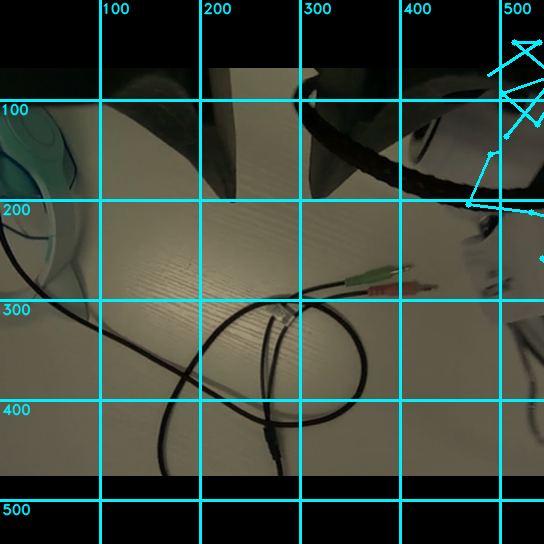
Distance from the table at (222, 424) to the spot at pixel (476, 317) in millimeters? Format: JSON {"estimate_mm": 212}
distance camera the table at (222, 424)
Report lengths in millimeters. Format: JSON {"estimate_mm": 393}
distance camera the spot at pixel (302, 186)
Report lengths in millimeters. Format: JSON {"estimate_mm": 362}
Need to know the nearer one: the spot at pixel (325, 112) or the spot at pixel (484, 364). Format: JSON {"estimate": "spot at pixel (325, 112)"}
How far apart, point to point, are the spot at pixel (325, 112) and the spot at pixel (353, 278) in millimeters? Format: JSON {"estimate_mm": 251}
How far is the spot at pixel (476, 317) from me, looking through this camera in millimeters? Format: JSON {"estimate_mm": 348}
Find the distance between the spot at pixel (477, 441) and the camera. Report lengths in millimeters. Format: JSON {"estimate_mm": 356}
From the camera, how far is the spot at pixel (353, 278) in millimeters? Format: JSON {"estimate_mm": 360}
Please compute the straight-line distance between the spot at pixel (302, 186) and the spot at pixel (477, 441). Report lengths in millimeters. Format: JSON {"estimate_mm": 225}
